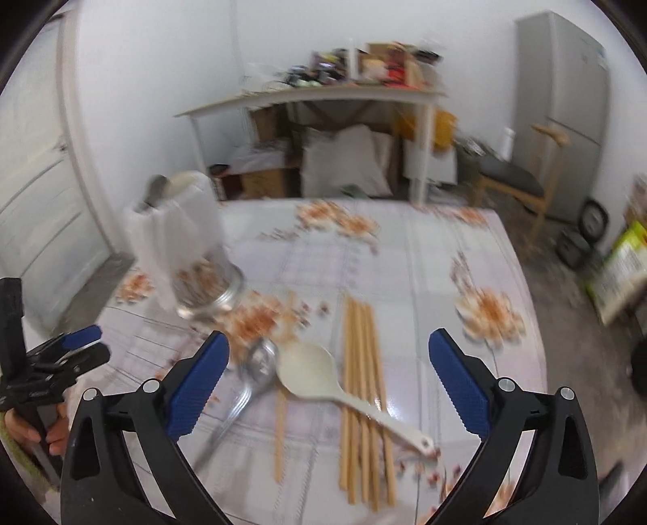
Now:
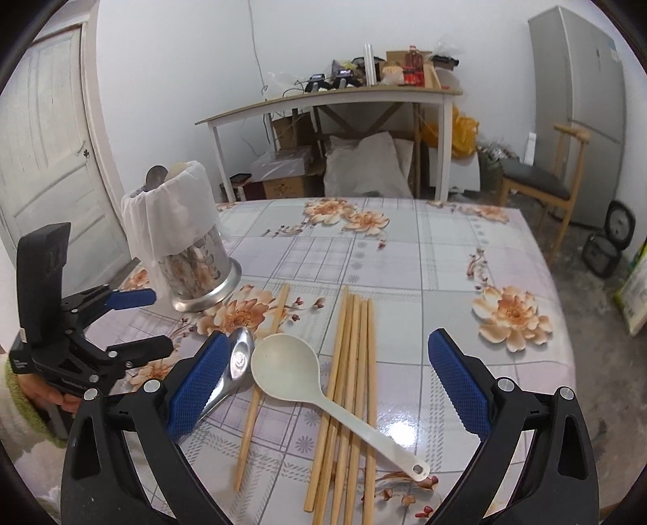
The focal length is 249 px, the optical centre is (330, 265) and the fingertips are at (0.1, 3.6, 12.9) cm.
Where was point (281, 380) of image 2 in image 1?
[303, 381]
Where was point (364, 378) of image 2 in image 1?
[373, 373]
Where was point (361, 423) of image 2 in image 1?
[376, 411]
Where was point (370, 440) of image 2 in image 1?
[385, 424]
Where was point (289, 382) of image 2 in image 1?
[311, 382]
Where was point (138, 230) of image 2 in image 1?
[149, 245]
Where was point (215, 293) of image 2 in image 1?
[224, 301]
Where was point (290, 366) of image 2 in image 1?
[309, 367]
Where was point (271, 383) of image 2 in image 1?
[295, 384]
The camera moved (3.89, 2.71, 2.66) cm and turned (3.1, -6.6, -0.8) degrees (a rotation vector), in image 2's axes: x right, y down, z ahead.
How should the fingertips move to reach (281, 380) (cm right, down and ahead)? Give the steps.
Same point in image 1: (303, 381)
Lens distortion: small
With the camera's turn undone = (303, 381) rotated by (-3.1, 6.6, 0.8) degrees = (330, 397)
Shift in x = 330 − 281 = 49 px
Pixels from centre = 330 − 330 = 0 px
Depth = (focal length × move right − pixels from centre × move ahead) ÷ shift = (249 × 3.89 − 0 × 2.66) ÷ 49 = (968.61 − 0) ÷ 49 = 968.61 ÷ 49 = 19.8 cm
Right of the camera ≈ -4.3 cm
Down from the camera ≈ 10.1 cm
Offset = (right, down, depth) − fingertips = (-4.3, 10.1, 19.8) − (0.1, 3.6, 12.9) = (-4.4, 6.5, 6.9) cm
Is that point where the fingertips would close? no
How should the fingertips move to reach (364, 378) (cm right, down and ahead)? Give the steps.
Same point in image 1: (373, 373)
Lens distortion: small
With the camera's turn undone = (373, 373) rotated by (-3.1, 6.6, 0.8) degrees = (403, 393)
Shift in x = 403 − 364 = 39 px
Pixels from centre = 403 − 330 = 73 px
Depth = (focal length × move right − pixels from centre × move ahead) ÷ shift = (249 × 3.89 − 73 × 2.66) ÷ 39 = (968.61 − 194.18) ÷ 39 = 774.43 ÷ 39 = 19.9 cm
Right of the camera ≈ 3.0 cm
Down from the camera ≈ 9.8 cm
Offset = (right, down, depth) − fingertips = (3.0, 9.8, 19.9) − (0.1, 3.6, 12.9) = (2.9, 6.2, 7.0) cm
Is that point where the fingertips would close? no
